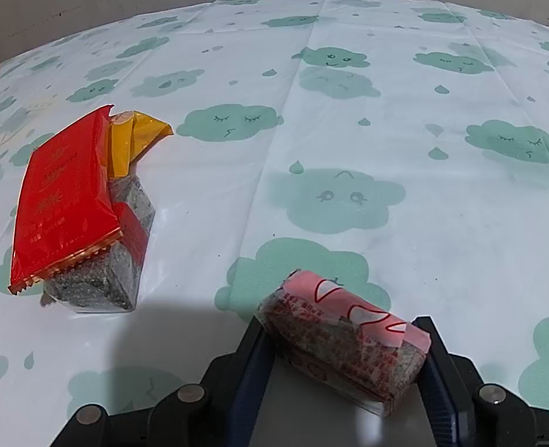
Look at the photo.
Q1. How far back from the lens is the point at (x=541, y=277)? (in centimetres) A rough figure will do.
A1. 12 centimetres

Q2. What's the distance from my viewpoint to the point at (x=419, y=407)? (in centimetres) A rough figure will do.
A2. 10 centimetres

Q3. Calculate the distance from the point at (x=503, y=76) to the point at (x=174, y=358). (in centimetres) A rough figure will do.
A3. 32 centimetres

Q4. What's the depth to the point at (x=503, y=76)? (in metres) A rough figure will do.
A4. 0.25 metres

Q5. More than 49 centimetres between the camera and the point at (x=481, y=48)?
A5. no

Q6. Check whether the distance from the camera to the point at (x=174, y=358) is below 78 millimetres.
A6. no

